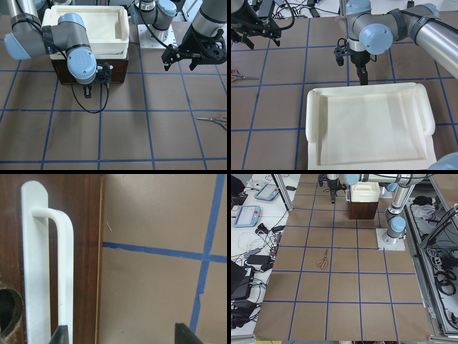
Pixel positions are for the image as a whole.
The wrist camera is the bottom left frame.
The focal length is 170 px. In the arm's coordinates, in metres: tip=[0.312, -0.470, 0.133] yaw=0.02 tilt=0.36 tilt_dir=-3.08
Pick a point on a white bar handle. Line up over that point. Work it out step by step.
White bar handle: at (39, 268)
Going straight down, the gripper lands at: (144, 290)
Offset right in the image: about -0.068 m
Offset up in the image: about 0.056 m
Image right, in the arm's axes = (cos(yaw), sin(yaw)) = (cos(0.02), sin(0.02)) = (1.000, 0.020)
Image up, in the arm's axes = (-sin(yaw), cos(yaw)) = (-0.020, 1.000)
Move = offset right * image right + offset up * image up = -0.068 * (1.000, 0.020) + 0.056 * (-0.020, 1.000) = (-0.069, 0.055) m
Goal = tip + move = (0.312, -0.470) + (-0.069, 0.055) = (0.243, -0.415) m
Length of the move = sqrt((-0.069)^2 + 0.055^2) = 0.088 m
Lined up before moving (within 0.02 m)? 0.088 >= 0.02, so no
